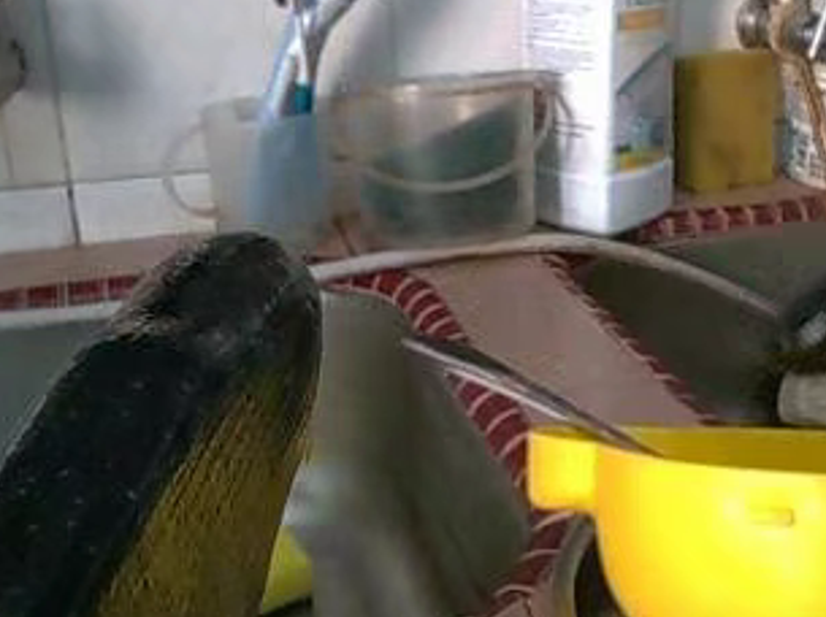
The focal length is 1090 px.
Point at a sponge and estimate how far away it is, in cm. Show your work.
Location: (724, 87)
Endpoints: (725, 52), (725, 188)
Size in the image = 188 − 52 = 136 px
Physical size ≈ 9.3 cm
Distance = focal length × physical size / size in the image = 1090 × 9.3 / 136 = 74.5 cm
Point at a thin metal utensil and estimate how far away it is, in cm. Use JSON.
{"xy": [551, 404], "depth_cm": 31.9}
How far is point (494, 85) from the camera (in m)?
0.600
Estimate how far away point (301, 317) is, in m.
0.094
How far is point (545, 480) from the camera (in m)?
0.284
